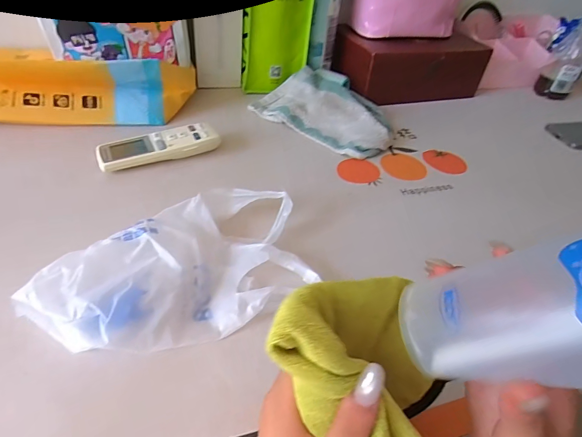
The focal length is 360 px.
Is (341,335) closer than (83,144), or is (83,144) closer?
(341,335)

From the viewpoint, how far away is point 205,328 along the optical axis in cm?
30.1

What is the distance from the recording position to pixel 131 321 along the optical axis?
0.279 m

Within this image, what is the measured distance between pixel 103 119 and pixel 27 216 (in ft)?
0.635

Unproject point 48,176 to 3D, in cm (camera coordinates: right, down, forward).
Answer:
(-28.1, -4.9, 41.2)

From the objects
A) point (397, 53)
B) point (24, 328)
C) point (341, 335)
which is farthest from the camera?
point (397, 53)

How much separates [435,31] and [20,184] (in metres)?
0.685

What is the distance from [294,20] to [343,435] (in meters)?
0.599

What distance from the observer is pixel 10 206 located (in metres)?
0.378

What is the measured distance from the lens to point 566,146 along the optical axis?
58.0 centimetres

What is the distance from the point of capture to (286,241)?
39.5 cm

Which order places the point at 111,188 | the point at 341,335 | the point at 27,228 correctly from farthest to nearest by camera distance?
the point at 111,188 → the point at 27,228 → the point at 341,335

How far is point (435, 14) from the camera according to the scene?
0.623 meters

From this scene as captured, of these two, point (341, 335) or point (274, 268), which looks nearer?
point (341, 335)

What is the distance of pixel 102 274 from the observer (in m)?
0.299

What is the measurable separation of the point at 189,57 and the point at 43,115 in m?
0.238

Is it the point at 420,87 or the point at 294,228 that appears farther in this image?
the point at 420,87

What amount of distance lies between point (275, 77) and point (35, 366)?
1.779ft

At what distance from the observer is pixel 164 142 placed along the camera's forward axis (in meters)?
0.462

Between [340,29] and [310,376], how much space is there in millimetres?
685

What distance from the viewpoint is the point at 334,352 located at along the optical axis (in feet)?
0.533

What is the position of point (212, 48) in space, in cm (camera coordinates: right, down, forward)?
(-13.4, -28.9, 60.7)

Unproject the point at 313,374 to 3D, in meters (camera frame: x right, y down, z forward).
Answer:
(0.010, 0.070, 0.160)
